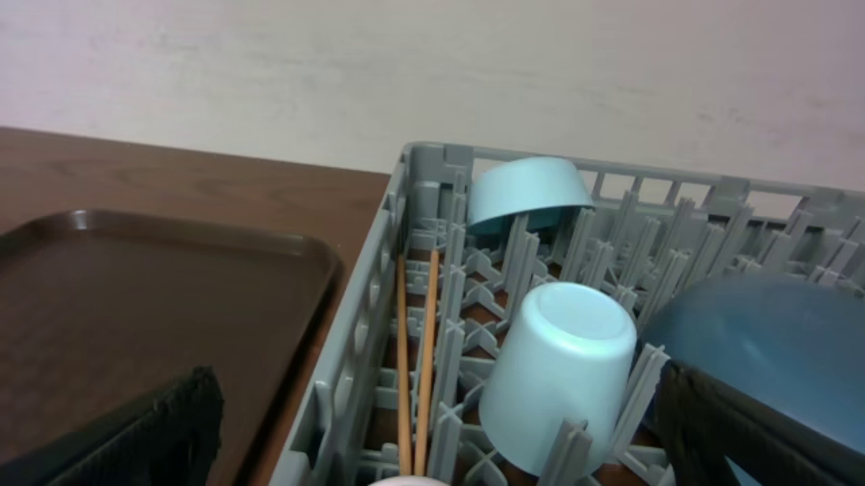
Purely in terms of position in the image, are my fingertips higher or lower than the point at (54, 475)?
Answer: higher
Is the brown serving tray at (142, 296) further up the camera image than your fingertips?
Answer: yes
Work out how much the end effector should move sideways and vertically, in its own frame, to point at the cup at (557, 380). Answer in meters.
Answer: right 0.060, down 0.074
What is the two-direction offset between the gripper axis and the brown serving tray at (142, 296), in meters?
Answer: left 0.236, down 0.119
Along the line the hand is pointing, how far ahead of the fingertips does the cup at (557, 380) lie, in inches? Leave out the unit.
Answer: 3.5
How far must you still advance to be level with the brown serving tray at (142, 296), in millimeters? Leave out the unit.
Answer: 232
